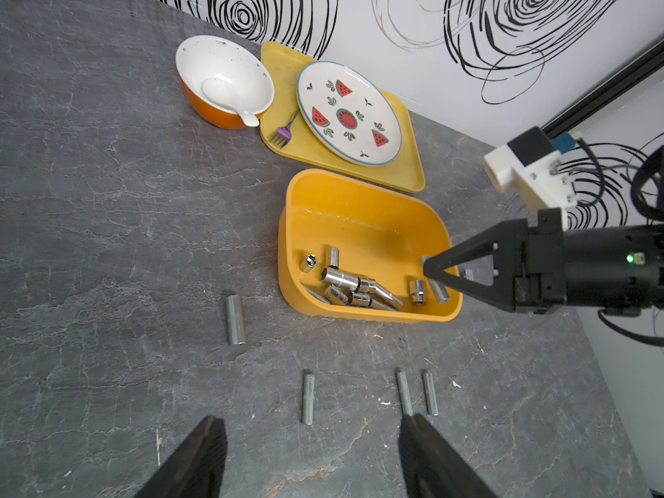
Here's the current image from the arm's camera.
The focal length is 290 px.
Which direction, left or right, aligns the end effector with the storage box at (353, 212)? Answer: right
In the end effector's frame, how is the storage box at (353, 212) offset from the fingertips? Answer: right by 2.4 inches, down by 1.5 inches, forward by 13.2 inches
